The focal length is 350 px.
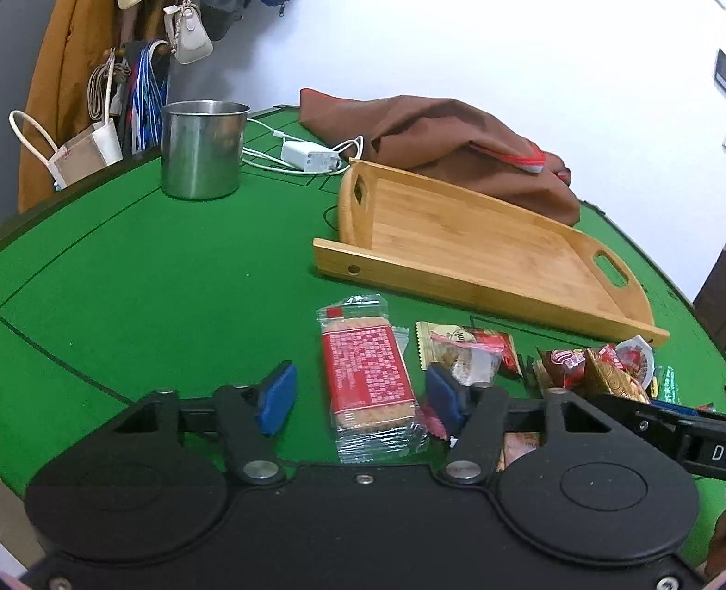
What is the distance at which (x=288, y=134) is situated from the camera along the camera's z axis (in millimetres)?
598

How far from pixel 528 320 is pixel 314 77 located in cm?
86.4

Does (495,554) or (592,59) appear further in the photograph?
(592,59)

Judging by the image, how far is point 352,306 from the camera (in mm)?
188

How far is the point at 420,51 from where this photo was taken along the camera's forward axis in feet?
2.40

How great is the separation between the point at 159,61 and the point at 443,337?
2.544ft

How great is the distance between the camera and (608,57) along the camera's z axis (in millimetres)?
619

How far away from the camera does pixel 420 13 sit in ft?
2.20

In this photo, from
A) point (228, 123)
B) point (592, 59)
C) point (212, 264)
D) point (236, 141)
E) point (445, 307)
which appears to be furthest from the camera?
point (592, 59)

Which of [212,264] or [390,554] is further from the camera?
[212,264]

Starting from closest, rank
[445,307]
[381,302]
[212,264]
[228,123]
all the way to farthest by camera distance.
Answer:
[381,302] → [212,264] → [445,307] → [228,123]

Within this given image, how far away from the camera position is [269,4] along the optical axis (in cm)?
53.1

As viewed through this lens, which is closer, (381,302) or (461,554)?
(461,554)

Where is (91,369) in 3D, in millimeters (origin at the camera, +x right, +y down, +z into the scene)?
(-142, 40, 137)

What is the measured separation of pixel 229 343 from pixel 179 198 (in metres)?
0.20

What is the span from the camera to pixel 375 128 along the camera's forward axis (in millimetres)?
452

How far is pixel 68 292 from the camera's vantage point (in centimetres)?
16.9

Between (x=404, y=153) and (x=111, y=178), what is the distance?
37.4 centimetres

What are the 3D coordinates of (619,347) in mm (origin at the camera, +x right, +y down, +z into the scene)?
(208, 44, 222)

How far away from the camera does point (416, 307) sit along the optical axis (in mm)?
248

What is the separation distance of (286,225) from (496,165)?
1.063ft

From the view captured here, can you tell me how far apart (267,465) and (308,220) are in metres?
0.28

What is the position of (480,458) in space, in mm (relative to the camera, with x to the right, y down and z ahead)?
(25, 35, 64)
